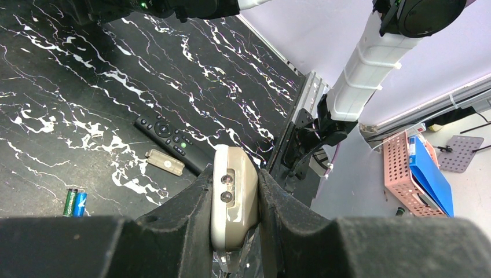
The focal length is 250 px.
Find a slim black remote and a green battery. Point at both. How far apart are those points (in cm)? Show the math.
Slim black remote: pixel (169, 137), depth: about 39.6 cm
Green battery: pixel (72, 191), depth: about 30.2 cm
Offset across the image: about 11.4 cm
Depth offset = 39.6 - 30.2 = 9.4 cm
Straight-line distance = sqrt(offset across the image^2 + depth offset^2) = sqrt(11.4^2 + 9.4^2) = 14.8 cm
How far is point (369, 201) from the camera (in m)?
0.685
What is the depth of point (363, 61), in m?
0.372
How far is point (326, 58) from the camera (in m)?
0.741
